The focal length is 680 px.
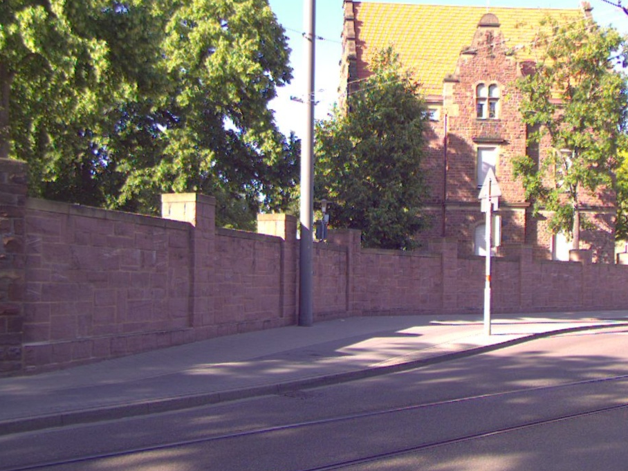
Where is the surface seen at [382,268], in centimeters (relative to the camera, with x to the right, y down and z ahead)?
(227, 103, 2247)

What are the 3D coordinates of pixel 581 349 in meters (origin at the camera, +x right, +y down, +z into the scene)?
(5.37, 2.21, 13.59)

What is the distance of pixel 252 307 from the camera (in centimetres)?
1535

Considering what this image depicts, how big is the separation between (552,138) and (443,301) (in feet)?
63.0

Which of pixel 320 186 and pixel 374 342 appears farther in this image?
pixel 320 186

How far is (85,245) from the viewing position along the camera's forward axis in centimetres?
1027

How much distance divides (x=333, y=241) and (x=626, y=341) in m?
8.46

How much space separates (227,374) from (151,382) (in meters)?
1.14

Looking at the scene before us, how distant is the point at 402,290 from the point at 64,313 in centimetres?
1471

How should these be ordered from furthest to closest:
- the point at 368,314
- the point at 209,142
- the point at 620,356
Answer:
the point at 209,142
the point at 368,314
the point at 620,356

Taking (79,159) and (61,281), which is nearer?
(61,281)

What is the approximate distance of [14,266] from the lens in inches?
354

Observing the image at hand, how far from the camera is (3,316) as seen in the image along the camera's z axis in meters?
8.90

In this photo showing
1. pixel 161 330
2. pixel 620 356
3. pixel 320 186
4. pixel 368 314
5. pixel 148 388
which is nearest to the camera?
pixel 148 388

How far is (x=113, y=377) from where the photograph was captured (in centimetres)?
871

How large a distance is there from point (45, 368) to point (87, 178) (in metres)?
30.0

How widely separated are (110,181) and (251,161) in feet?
25.1

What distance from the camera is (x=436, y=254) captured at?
953 inches

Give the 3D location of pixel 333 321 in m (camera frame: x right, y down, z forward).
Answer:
(0.50, 2.10, 17.14)

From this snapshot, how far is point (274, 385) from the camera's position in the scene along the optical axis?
29.6ft

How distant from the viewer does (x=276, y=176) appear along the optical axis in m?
34.9

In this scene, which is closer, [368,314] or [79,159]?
[368,314]

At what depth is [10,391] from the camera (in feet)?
25.1
